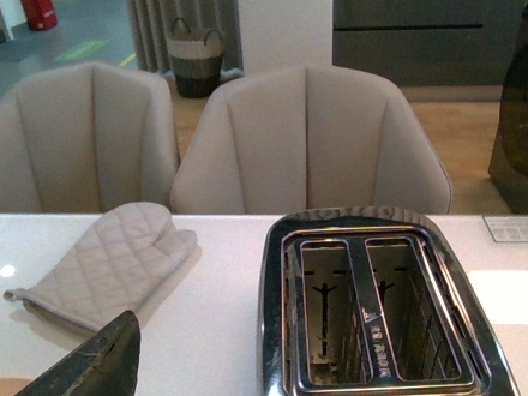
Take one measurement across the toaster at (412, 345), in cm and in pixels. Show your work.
Physical size: about 15.3 cm
Edges: (258, 361), (496, 337)
Size in pixels = sqrt((496 - 258)^2 + (361 - 337)^2) = 239 px
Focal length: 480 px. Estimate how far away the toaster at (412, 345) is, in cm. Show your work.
Depth = focal length * physical size / size in pixels = 480 * 15.3 / 239 = 30.7 cm
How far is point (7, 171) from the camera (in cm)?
94.9
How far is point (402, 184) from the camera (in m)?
0.87
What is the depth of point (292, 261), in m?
0.38
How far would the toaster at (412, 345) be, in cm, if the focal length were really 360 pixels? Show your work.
Depth = focal length * physical size / size in pixels = 360 * 15.3 / 239 = 23.0 cm
